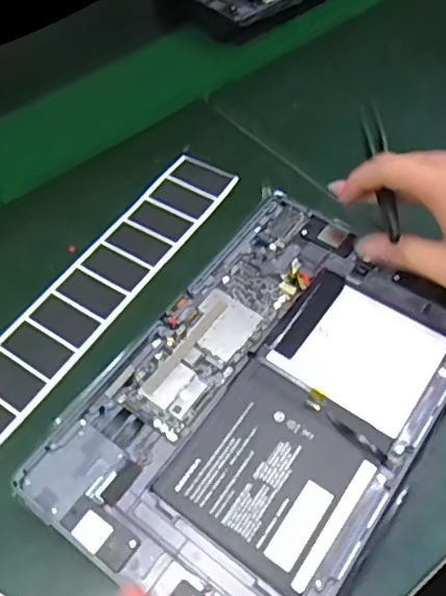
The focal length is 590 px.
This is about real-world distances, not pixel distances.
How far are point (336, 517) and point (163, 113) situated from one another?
0.38 meters

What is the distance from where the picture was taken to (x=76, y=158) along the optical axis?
51.1cm

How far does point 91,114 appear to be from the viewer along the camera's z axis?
53.7 cm

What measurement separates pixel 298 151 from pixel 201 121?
0.09m

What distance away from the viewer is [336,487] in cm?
30.8

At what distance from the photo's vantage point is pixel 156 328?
366 millimetres

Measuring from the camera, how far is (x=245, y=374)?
13.63 inches

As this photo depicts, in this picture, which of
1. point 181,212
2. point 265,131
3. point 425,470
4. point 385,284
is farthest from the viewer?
point 265,131

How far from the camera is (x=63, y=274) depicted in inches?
16.96

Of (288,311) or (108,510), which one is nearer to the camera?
(108,510)

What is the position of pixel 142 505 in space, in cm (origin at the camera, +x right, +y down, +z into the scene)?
(-4.2, 10.8, 30.9)

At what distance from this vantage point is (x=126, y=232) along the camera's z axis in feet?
1.48

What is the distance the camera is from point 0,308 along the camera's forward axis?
41.5cm

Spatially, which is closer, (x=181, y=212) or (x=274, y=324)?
(x=274, y=324)

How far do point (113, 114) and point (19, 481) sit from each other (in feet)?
1.13

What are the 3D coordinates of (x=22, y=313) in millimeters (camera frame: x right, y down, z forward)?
(-141, 11, 415)

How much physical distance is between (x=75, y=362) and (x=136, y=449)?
89 millimetres

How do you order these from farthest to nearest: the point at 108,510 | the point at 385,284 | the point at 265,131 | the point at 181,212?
the point at 265,131, the point at 181,212, the point at 385,284, the point at 108,510

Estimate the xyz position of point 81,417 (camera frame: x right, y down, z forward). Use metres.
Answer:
(-0.080, 0.068, 0.337)

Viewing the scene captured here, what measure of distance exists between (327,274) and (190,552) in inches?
7.33

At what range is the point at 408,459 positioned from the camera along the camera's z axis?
0.31 meters

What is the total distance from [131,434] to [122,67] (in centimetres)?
39.6

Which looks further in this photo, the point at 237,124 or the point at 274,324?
the point at 237,124
